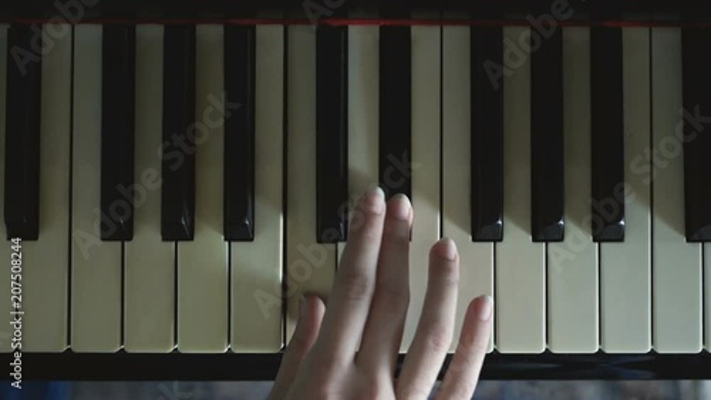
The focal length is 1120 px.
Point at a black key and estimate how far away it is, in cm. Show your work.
Pixel: (333, 131)
Edge pixels: (330, 242), (333, 29)
Apparent size = √((333 - 330)² + (242 - 29)²) = 213 px
Physical size ≈ 9.5 cm
Distance from the camera = focal length × physical size / apparent size = 1120 × 9.5 / 213 = 50.0 cm
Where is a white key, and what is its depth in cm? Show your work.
Pixel: (206, 214)
Edge pixels: (201, 350), (212, 26)
Apparent size = √((212 - 201)² + (350 - 26)²) = 324 px
Physical size ≈ 14.6 cm
Distance from the camera = focal length × physical size / apparent size = 1120 × 14.6 / 324 = 50.5 cm
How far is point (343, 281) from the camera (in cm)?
46.5
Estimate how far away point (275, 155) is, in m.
0.503
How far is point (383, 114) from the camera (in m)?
0.502
